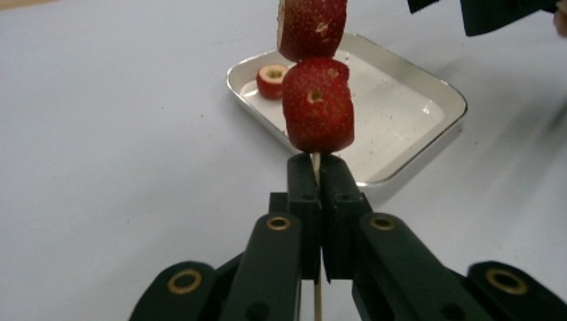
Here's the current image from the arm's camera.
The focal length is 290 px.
Q: Checking: how far is pixel (262, 202) from my camera right now? Tell me briefly.
A: Around 174 millimeters.
Q: From where this photo was taken, how far away is pixel (392, 137)? Tell me briefly.
A: I'd say 216 millimeters.
Q: Can you measure pixel (392, 137) to the skewer at pixel (314, 162)? Tell me briefly.
A: Close to 146 millimeters.
Q: Can you tell how far the skewer at pixel (314, 162) is from the camera? Tell me briefly.
A: Roughly 91 millimeters.
Q: What's the range from the camera to pixel (162, 63)? Tell me briefly.
A: About 261 millimeters.
Q: From the camera's point of view, is pixel (147, 186) more than 400 millimeters away? (yes/no)
A: no
Q: Is pixel (547, 249) or is pixel (173, 87) the farther one from the camera? Tell me briefly.
A: Pixel (173, 87).
Q: In this picture, how far from the camera is pixel (559, 167)? Tell me briefly.
A: It's 211 millimeters away.
